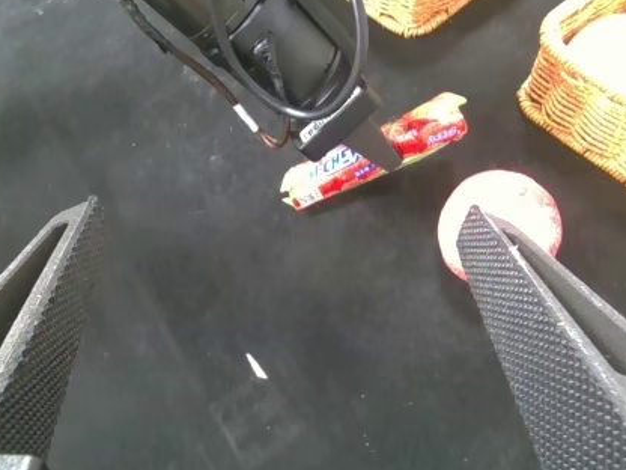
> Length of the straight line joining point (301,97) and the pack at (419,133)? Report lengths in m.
0.097m
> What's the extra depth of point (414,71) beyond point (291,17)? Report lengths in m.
0.172m
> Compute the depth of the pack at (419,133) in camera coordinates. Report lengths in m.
0.333m
